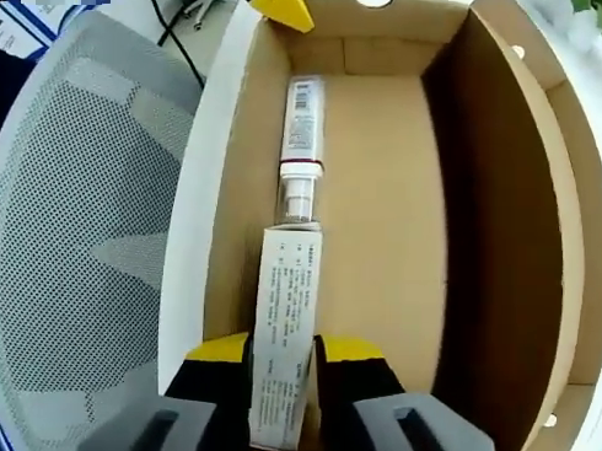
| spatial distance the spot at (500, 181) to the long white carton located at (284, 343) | 0.155 metres |
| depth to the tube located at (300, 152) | 0.162 metres |
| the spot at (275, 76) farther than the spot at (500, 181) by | 0.031 metres |
